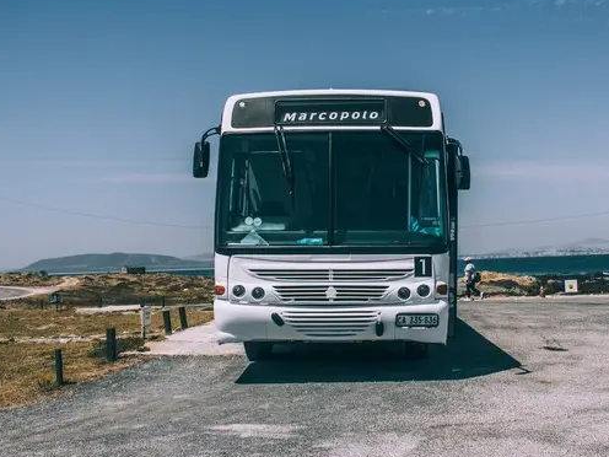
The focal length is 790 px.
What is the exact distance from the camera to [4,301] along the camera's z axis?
157 feet

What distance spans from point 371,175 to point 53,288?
60.6 metres

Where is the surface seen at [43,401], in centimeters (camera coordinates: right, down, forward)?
(-350, 232, 1082)

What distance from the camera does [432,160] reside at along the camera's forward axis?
10953mm

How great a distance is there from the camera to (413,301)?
10.3 metres

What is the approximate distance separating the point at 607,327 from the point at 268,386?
32.5ft

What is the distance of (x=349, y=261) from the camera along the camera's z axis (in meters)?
10.4

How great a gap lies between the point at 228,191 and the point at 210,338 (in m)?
7.32

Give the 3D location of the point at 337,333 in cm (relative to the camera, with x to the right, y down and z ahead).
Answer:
(43, 139, 1042)

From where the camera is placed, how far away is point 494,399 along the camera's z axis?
9.15 meters

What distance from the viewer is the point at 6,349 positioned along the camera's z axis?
18.1 metres

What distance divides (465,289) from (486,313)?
14.1 metres

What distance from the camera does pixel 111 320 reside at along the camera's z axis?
88.9 feet

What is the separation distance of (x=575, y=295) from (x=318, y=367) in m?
28.2

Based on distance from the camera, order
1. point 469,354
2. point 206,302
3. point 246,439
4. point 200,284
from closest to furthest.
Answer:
point 246,439, point 469,354, point 206,302, point 200,284

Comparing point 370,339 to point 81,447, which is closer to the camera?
point 81,447

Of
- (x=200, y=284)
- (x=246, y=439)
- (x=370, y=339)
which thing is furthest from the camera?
(x=200, y=284)

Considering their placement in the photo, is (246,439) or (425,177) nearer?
(246,439)

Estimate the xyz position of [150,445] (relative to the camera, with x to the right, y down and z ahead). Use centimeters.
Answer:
(-148, 208, 767)

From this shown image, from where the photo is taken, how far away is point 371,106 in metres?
11.2

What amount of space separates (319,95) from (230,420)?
4964 mm

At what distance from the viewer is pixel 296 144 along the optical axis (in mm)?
11150
